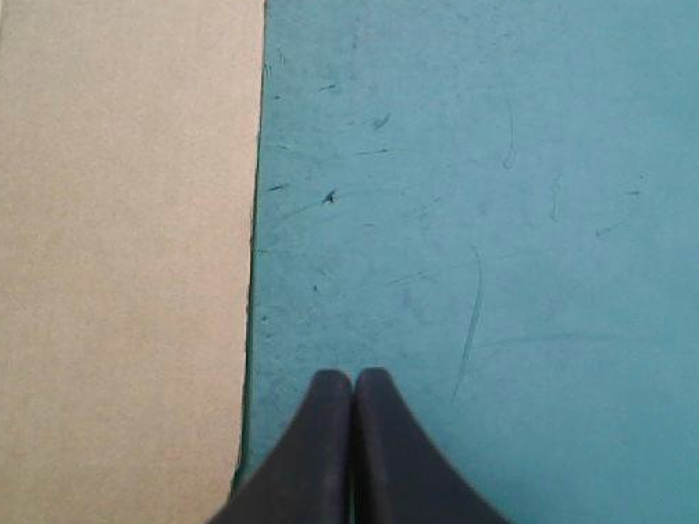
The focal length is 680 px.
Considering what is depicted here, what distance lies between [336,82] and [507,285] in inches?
3.71

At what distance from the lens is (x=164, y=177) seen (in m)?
0.238

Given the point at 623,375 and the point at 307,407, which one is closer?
the point at 307,407

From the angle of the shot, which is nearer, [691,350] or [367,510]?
[367,510]

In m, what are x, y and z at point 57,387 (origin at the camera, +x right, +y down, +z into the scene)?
(-0.092, 0.039, 0.217)

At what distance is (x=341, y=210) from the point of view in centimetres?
23.7

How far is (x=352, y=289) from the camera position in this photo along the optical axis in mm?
230

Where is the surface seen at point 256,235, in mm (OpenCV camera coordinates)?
(-32, -9, 236)

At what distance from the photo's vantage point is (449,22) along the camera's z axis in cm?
25.1

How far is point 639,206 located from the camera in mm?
234

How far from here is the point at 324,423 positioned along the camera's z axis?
9.8 centimetres

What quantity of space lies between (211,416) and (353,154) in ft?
0.328

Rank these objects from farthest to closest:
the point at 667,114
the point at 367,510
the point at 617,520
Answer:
1. the point at 667,114
2. the point at 617,520
3. the point at 367,510

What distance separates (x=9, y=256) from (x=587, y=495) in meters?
0.199

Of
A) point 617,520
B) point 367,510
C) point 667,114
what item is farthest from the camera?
point 667,114

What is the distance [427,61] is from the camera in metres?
0.248

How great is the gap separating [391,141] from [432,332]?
2.72 inches

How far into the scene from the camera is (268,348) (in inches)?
8.93

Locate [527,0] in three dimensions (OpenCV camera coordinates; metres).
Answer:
(0.066, -0.096, 0.253)

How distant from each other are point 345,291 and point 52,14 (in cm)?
15.1

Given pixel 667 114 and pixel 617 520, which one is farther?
pixel 667 114

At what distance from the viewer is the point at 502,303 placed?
0.227 metres

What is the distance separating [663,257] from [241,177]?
0.473 feet
